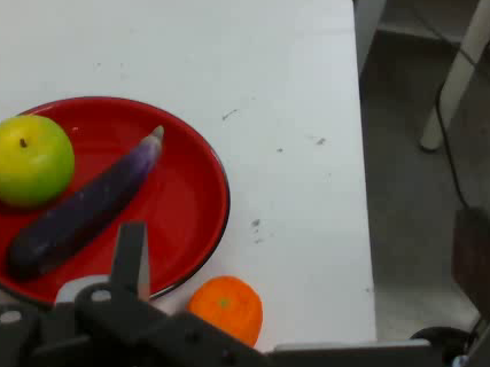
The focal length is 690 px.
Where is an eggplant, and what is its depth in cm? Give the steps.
Location: (65, 228)
Edges: (78, 191), (104, 226)
Size in pixels = √((104 − 78)² + (226 − 191)²) = 44 px
Actual size ≈ 3.9 cm
Depth = focal length × actual size ÷ size in pixels = 690 × 3.9 ÷ 44 = 61.2 cm
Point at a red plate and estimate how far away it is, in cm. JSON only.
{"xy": [183, 203], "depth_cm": 65.4}
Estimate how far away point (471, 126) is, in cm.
157.8
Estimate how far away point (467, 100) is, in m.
1.643
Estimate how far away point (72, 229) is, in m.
0.596
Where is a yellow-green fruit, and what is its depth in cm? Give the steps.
Location: (25, 157)
Edges: (7, 121), (47, 201)
Size in pixels = √((47 − 7)² + (201 − 121)²) = 89 px
Actual size ≈ 8.0 cm
Depth = focal length × actual size ÷ size in pixels = 690 × 8.0 ÷ 89 = 62.0 cm
